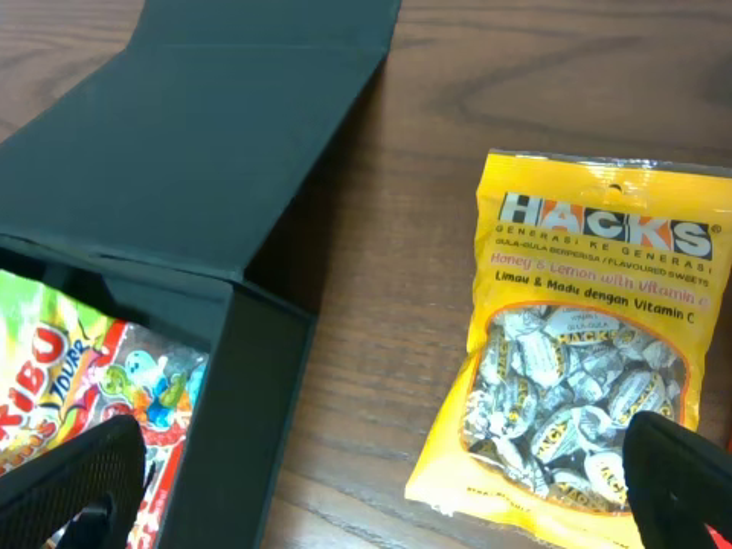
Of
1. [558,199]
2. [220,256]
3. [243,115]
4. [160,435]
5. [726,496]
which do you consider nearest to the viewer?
[726,496]

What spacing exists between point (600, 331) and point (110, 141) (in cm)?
26.9

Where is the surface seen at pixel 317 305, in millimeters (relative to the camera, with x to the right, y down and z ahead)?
(-26, 17, 269)

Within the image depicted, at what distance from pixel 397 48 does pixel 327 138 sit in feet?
0.314

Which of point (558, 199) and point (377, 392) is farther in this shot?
point (377, 392)

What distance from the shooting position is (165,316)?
290 millimetres

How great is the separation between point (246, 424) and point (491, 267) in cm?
12.9

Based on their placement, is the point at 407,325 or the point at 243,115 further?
the point at 243,115

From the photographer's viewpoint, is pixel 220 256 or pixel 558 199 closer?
pixel 220 256

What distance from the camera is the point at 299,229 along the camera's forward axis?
0.932 feet

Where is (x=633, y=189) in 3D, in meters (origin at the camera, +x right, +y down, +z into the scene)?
(0.121, -0.038, 0.219)

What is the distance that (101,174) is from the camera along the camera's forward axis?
0.842ft

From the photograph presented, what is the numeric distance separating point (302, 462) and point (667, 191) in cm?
21.4

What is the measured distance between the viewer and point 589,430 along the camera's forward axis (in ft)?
0.641

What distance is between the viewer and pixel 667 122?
0.789ft

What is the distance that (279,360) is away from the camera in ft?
0.784

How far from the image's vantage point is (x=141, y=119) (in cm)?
28.9

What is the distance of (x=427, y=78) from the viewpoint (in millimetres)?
286

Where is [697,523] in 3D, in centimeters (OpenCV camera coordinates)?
(5.4, 4.1, 7.9)

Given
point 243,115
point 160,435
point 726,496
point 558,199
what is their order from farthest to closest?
point 243,115, point 160,435, point 558,199, point 726,496

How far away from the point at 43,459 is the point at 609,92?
27.8 cm

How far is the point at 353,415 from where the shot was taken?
9.77 inches

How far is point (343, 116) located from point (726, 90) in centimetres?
19.0
